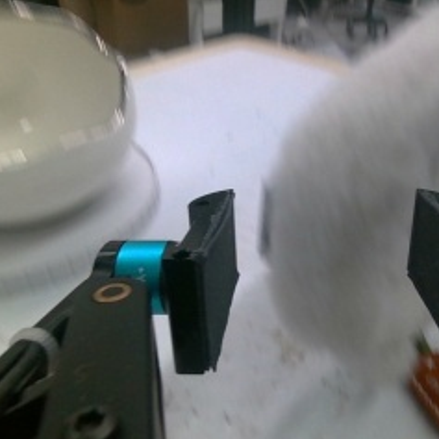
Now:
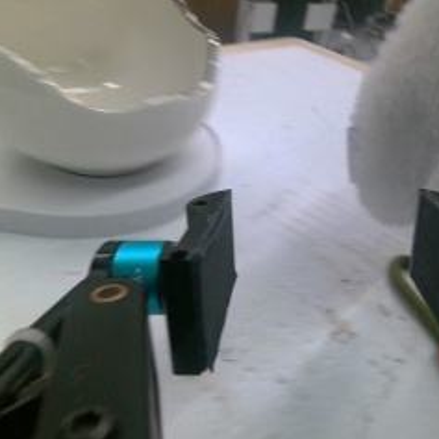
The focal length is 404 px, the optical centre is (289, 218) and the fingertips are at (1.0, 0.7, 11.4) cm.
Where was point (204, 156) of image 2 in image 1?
[139, 182]
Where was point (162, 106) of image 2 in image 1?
[74, 149]
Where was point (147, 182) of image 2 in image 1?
[79, 223]
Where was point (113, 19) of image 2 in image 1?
[17, 58]
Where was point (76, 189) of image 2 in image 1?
[2, 246]
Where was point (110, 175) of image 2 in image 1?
[36, 224]
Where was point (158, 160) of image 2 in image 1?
[89, 197]
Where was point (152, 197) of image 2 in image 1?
[87, 237]
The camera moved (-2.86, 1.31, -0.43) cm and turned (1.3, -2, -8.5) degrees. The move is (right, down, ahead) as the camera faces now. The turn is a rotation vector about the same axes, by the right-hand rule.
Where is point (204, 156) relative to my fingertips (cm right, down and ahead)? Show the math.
Match in image 1: (139, 182)
Lens distortion: small
With the camera's turn undone = (139, 182) rotated by (-1.3, 2, 8.5) degrees = (161, 171)
Disparity in x = 161 − 204 = -43 px
Pixels from centre = 161 − 289 = -128 px
Depth = (focal length × move right − pixels from centre × move ahead) / disparity = (404 × (-2.86) − (-128) × (-0.43)) / (-43) = (-1155.44 − 55.04) / (-43) = -1210.48 / (-43) = 28.2 cm
Right of the camera = (x − centre x) × depth / focal length = (204 − 289) × 28.2 / 404 = -5.9 cm
Down from the camera = (y − centre y) × depth / focal length = (156 − 218) × 28.2 / 404 = -4.3 cm
Offset = (right, down, depth) − fingertips = (-5.9, -4.3, 28.2) − (1.0, 0.7, 11.4) = (-6.9, -5.0, 16.8) cm
Between the fingers? no
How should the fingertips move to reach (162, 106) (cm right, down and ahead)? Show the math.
Match in image 1: (74, 149)
Lens distortion: small
With the camera's turn undone = (74, 149) rotated by (-1.3, 2, 8.5) degrees = (104, 130)
Disparity in x = 104 − 162 = -58 px
Pixels from centre = 104 − 289 = -185 px
Depth = (focal length × move right − pixels from centre × move ahead) / disparity = (404 × (-2.86) − (-185) × (-0.43)) / (-58) = (-1155.44 − 79.55) / (-58) = -1234.99 / (-58) = 21.3 cm
Right of the camera = (x − centre x) × depth / focal length = (162 − 289) × 21.3 / 404 = -6.7 cm
Down from the camera = (y − centre y) × depth / focal length = (106 − 218) × 21.3 / 404 = -5.9 cm
Offset = (right, down, depth) − fingertips = (-6.7, -5.9, 21.3) − (1.0, 0.7, 11.4) = (-7.7, -6.6, 9.9) cm
Between the fingers? no
